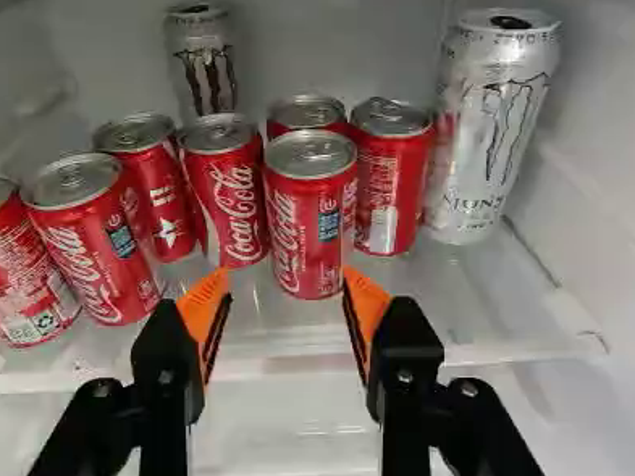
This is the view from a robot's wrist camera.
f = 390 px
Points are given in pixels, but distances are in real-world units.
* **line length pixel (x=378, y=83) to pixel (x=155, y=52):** 225 millimetres
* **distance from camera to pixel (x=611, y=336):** 241 millimetres
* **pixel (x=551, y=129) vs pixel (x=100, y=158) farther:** pixel (x=551, y=129)
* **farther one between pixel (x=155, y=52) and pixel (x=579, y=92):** pixel (x=155, y=52)
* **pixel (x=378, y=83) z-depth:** 398 millimetres
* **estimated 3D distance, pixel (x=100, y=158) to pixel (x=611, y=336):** 318 millimetres
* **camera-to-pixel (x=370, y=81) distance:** 396 millimetres
